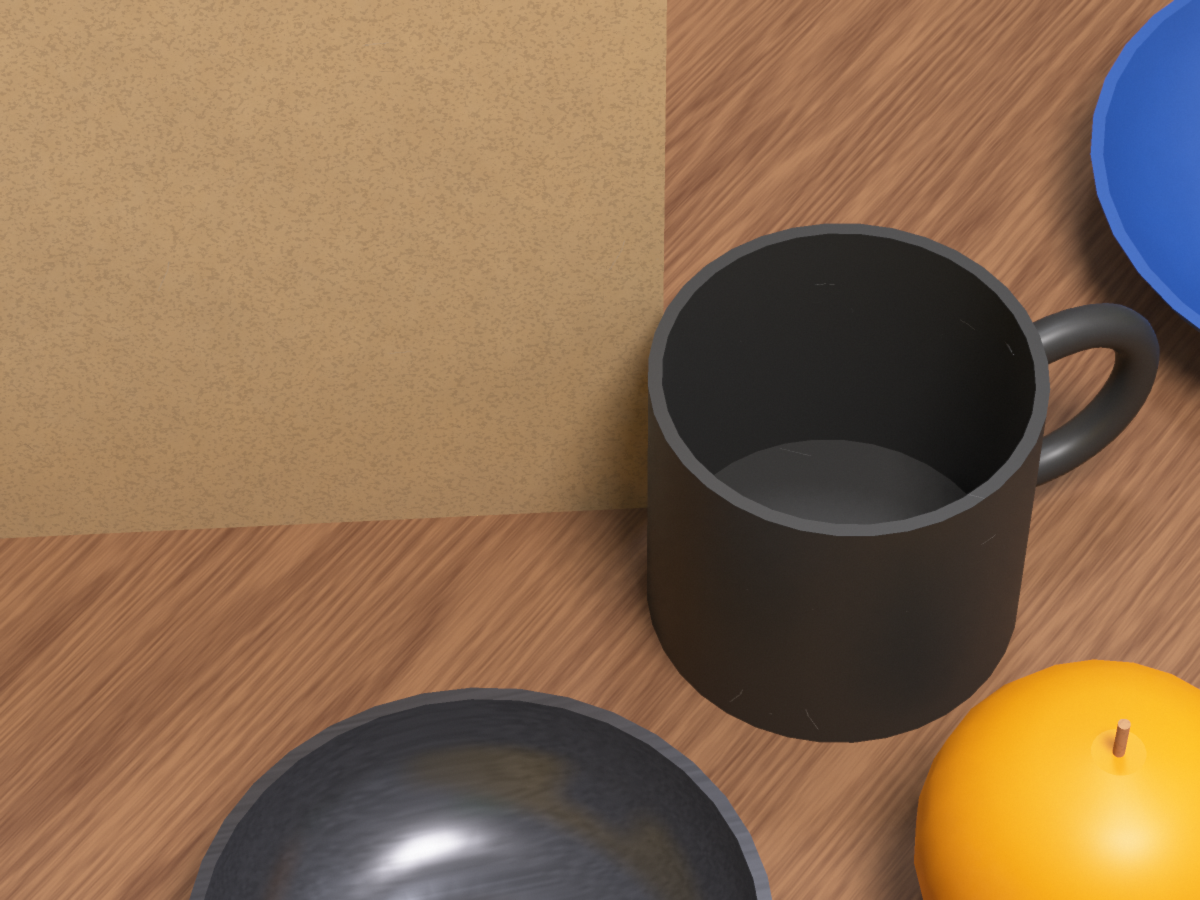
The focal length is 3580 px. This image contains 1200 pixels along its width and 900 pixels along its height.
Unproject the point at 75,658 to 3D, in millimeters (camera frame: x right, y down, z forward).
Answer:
(-119, 47, 813)

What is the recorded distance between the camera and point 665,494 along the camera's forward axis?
76.6 centimetres

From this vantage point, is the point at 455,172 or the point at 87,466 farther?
the point at 87,466

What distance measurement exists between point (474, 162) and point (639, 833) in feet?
0.487

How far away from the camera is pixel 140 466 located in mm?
815

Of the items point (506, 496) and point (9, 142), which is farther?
point (506, 496)

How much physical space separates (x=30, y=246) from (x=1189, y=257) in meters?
0.289

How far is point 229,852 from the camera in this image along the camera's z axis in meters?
0.747

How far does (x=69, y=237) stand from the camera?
0.752 metres

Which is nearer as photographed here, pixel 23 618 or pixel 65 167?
pixel 65 167

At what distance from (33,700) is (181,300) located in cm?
10.3

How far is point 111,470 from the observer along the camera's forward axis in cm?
81.5

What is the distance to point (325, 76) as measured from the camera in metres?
0.717

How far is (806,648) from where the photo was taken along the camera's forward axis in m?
0.770

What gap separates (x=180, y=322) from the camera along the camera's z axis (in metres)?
0.775

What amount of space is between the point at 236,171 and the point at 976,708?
0.620 feet

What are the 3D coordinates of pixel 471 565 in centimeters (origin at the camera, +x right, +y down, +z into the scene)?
(-3.0, 2.7, 82.8)
